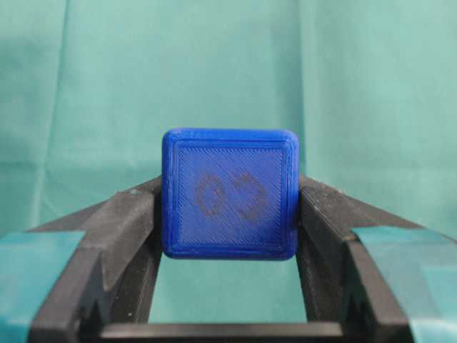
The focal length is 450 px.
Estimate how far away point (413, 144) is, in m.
0.426
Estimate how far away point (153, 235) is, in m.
0.145
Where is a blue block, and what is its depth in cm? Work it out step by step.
Pixel: (230, 180)
Opposite edges: (162, 194), (298, 194)
Size in pixels = 298 − 162 = 136 px
Actual size ≈ 4.2 cm
Distance from the camera = focal length × actual size ÷ size in pixels = 450 × 4.2 ÷ 136 = 13.9 cm
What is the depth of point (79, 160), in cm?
41.4
